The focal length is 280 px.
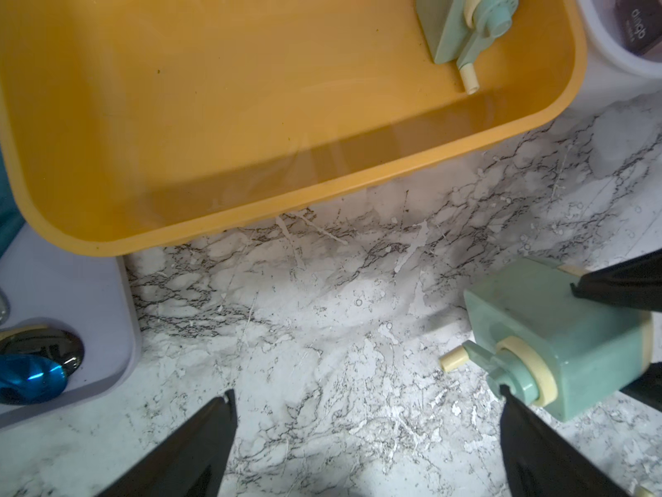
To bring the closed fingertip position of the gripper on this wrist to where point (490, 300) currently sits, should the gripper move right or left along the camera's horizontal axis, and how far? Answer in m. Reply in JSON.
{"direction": "right", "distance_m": 0.080}

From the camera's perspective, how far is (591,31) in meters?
0.16

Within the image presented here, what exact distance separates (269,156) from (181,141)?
7.1 cm

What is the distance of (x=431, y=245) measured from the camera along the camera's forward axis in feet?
0.72

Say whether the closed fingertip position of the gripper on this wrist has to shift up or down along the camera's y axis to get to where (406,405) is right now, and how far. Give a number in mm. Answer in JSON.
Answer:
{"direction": "down", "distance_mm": 65}

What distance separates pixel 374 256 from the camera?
0.730 feet

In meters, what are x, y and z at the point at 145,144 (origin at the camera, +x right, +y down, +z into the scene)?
(-0.146, -0.078, 0.240)

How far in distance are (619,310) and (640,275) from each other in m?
0.02

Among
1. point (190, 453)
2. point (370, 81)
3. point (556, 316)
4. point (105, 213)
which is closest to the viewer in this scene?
point (190, 453)

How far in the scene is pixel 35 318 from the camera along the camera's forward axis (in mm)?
234

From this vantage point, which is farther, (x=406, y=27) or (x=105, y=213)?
(x=406, y=27)

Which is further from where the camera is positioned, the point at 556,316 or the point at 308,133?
the point at 308,133

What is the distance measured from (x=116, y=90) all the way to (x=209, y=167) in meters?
0.09

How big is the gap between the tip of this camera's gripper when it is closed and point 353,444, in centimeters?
15.0

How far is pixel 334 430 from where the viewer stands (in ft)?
0.70

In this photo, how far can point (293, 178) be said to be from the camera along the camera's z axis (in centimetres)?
23.1

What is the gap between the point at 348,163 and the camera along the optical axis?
229mm

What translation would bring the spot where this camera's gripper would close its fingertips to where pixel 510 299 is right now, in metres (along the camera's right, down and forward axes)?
(0.088, -0.026, 0.048)

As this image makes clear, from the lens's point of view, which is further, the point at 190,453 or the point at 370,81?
the point at 370,81

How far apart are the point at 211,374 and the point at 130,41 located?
0.26 m

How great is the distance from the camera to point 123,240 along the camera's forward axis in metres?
0.16

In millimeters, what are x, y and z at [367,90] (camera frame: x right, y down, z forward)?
(32, -124, 233)

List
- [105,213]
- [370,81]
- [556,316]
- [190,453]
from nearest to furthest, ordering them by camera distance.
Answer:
[190,453] → [556,316] → [105,213] → [370,81]

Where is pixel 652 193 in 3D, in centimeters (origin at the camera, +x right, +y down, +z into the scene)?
(28.0, -4.6, 21.3)

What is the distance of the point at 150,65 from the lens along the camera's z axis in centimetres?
24.5

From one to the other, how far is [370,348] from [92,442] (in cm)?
21.8

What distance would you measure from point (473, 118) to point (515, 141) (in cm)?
4.1
